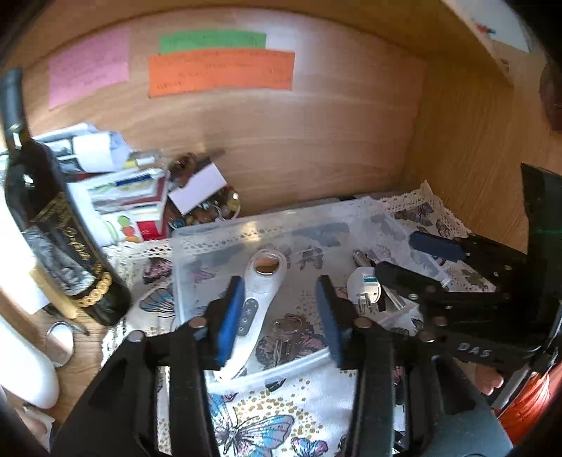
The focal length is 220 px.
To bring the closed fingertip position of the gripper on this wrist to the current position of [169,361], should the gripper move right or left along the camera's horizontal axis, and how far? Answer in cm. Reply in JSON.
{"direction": "left", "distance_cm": 3.5}

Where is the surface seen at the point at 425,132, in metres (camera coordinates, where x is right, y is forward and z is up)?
(0.319, 0.367, 0.211)

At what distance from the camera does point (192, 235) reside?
248 mm

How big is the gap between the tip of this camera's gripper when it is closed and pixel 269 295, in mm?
91

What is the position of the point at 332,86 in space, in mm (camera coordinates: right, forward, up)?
(84, 291, 230)

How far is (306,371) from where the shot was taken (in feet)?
0.559

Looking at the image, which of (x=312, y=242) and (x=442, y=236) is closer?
(x=312, y=242)

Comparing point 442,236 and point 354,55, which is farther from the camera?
point 442,236

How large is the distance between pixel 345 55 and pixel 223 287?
1.278ft

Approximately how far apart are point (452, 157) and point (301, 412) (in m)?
0.484

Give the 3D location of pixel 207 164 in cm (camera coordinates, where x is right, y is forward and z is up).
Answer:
(-9.2, 25.1, 7.9)

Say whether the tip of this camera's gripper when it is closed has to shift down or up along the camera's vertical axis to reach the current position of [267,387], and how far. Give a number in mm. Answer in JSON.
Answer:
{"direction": "down", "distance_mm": 111}

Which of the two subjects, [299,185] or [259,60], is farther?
[299,185]

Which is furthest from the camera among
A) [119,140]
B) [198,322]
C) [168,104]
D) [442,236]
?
[442,236]

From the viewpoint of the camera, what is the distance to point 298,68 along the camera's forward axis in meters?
0.257

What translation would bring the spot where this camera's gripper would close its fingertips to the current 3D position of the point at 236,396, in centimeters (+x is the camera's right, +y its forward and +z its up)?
(-3.9, 1.6, -11.7)

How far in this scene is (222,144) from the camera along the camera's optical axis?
0.300 m

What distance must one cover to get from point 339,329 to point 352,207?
0.335 meters

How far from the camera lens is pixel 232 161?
0.323 meters

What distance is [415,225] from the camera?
0.365 meters

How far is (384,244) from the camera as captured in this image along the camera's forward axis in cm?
32.0

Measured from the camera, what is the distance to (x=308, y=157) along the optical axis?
0.367 m

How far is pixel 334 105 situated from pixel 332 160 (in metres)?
0.107

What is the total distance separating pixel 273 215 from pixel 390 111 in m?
0.317

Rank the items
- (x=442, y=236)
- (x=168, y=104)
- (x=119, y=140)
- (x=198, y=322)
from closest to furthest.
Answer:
(x=198, y=322)
(x=119, y=140)
(x=168, y=104)
(x=442, y=236)

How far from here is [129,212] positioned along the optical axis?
0.194 metres

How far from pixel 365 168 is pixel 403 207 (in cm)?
11.7
